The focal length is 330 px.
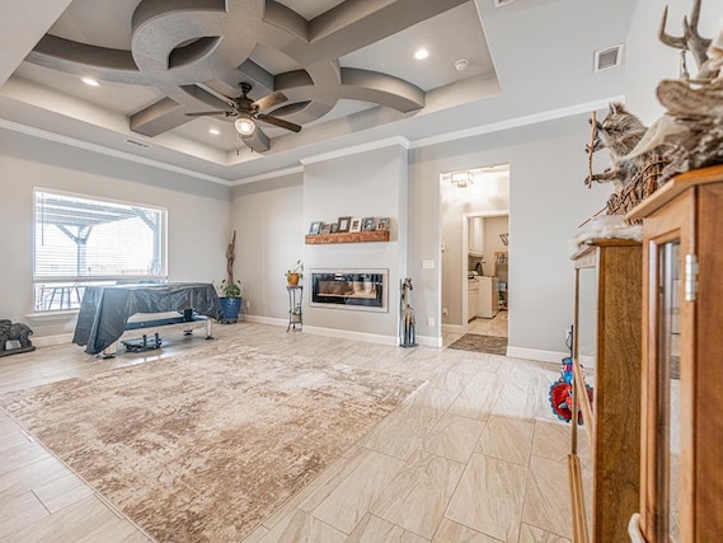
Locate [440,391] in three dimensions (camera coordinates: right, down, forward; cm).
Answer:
(72, 109, 300)

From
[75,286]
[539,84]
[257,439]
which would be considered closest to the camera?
[257,439]

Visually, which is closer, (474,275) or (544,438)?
(544,438)

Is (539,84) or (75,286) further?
(75,286)

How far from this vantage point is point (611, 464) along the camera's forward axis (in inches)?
36.8

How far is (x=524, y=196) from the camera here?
4.13 meters

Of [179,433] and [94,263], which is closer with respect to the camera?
[179,433]

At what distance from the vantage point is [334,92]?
3.61 m

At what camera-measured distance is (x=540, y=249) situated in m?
4.05

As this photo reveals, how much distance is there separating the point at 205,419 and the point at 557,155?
456cm

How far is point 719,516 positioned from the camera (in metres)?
0.44

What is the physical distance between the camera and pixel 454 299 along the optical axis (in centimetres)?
595

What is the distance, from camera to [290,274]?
5811 mm

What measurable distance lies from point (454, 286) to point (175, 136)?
5.35 metres

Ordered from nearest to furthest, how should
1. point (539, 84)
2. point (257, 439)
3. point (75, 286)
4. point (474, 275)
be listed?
point (257, 439) → point (539, 84) → point (75, 286) → point (474, 275)

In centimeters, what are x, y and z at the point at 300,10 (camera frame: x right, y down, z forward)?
(-51, -219, 274)

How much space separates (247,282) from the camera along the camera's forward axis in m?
6.88

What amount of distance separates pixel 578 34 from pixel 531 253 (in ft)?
7.35

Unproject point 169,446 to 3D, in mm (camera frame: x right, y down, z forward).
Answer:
(-1183, 1080, 2006)

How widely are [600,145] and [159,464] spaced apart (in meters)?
2.71

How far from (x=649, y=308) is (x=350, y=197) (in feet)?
15.6

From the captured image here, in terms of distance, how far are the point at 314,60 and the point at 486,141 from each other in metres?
2.52

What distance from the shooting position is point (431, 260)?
4815 millimetres
